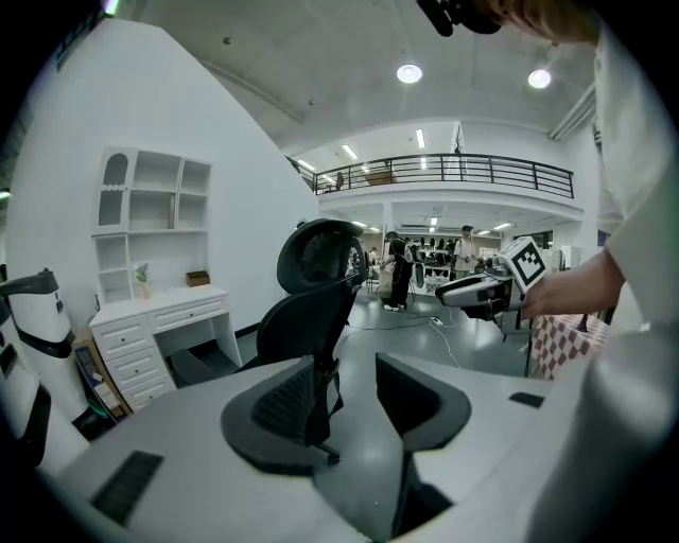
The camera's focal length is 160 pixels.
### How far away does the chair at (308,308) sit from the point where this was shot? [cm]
Maybe 30.3cm.

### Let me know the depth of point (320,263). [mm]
The depth is 377mm.

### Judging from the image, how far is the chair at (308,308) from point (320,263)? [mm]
My estimate is 118mm.

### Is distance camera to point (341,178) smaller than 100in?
no

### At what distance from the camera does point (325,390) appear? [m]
Roughly 0.479m from the viewpoint.

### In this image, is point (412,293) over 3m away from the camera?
yes

